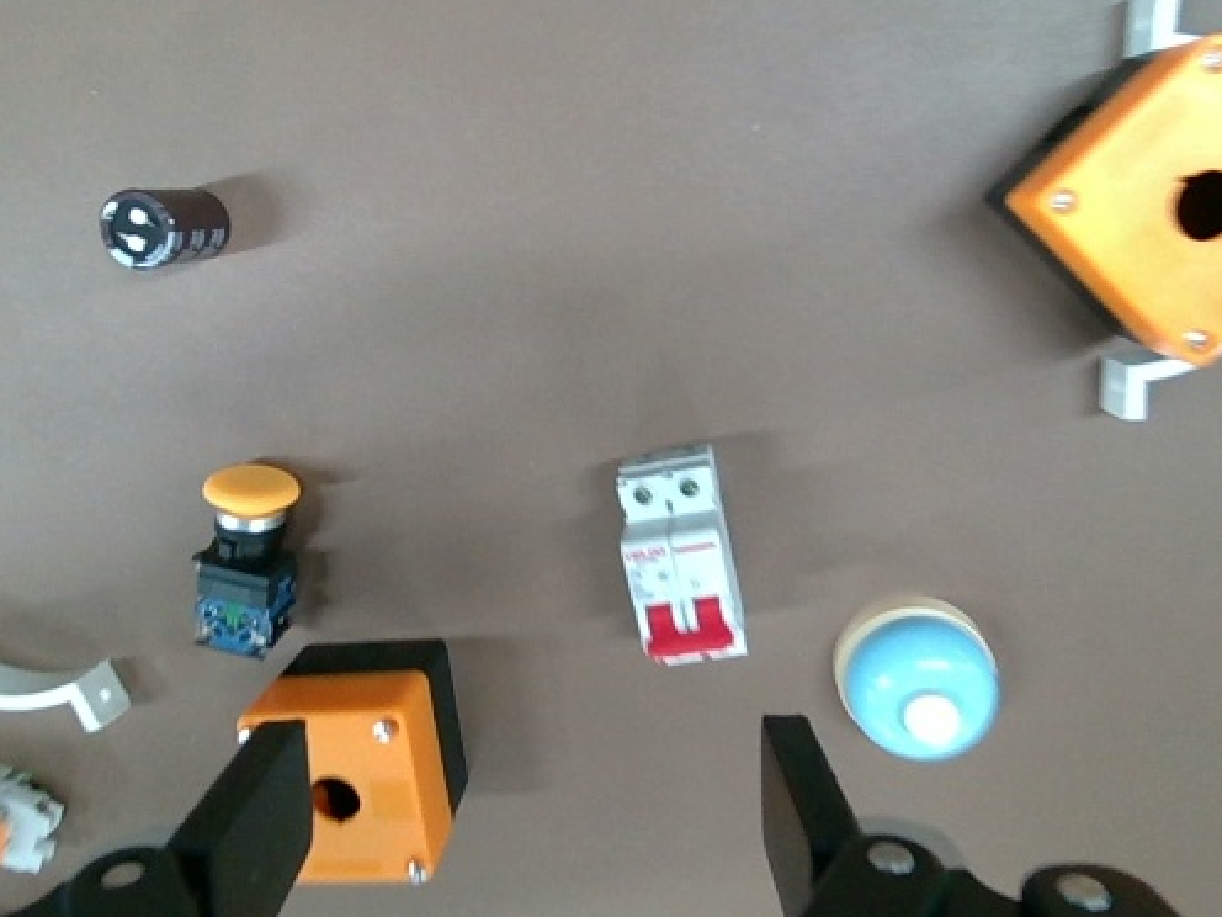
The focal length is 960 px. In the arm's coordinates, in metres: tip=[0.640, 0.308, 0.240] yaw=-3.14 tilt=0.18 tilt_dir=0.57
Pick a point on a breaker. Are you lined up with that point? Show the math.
Breaker: pixel (676, 528)
Spot straight below the gripper: (653, 423)
Offset right in the image: about 0.013 m
Offset up in the image: about -0.025 m
Image right, in the arm's axes = (cos(yaw), sin(yaw)) = (cos(-3.14), sin(-3.14)) = (-1.000, -0.002)
Image up, in the arm's axes = (-sin(yaw), cos(yaw)) = (0.002, -1.000)
Move = offset right * image right + offset up * image up = 0.013 * (-1.000, -0.002) + (-0.025) * (0.002, -1.000) = (-0.013, 0.025) m
Goal = tip + move = (0.640, 0.308) + (-0.013, 0.025) = (0.627, 0.333) m
Distance to move = sqrt((-0.013)^2 + 0.025^2) = 0.028 m
Lined up (within 0.02 m)? 0.028 >= 0.02, so no
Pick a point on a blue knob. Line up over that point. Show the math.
Blue knob: pixel (912, 664)
Spot straight below the gripper: (653, 423)
Offset right in the image: about 0.105 m
Offset up in the image: about -0.087 m
Image right, in the arm's axes = (cos(yaw), sin(yaw)) = (cos(-3.14), sin(-3.14)) = (-1.000, -0.002)
Image up, in the arm's axes = (-sin(yaw), cos(yaw)) = (0.002, -1.000)
Move = offset right * image right + offset up * image up = 0.105 * (-1.000, -0.002) + (-0.087) * (0.002, -1.000) = (-0.105, 0.087) m
Goal = tip + move = (0.640, 0.308) + (-0.105, 0.087) = (0.535, 0.395) m
Distance to move = sqrt((-0.105)^2 + 0.087^2) = 0.136 m
Lined up already (within 0.02 m)? 0.136 >= 0.02, so no
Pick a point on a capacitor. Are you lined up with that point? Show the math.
Capacitor: pixel (151, 228)
Spot straight below the gripper: (653, 423)
Offset right in the image: about -0.185 m
Offset up in the image: about 0.083 m
Image right, in the arm's axes = (cos(yaw), sin(yaw)) = (cos(-3.14), sin(-3.14)) = (-1.000, -0.002)
Image up, in the arm's axes = (-sin(yaw), cos(yaw)) = (0.002, -1.000)
Move = offset right * image right + offset up * image up = -0.185 * (-1.000, -0.002) + 0.083 * (0.002, -1.000) = (0.185, -0.083) m
Goal = tip + move = (0.640, 0.308) + (0.185, -0.083) = (0.825, 0.225) m
Distance to move = sqrt(0.185^2 + (-0.083)^2) = 0.203 m
Lined up (within 0.02 m)? 0.203 >= 0.02, so no
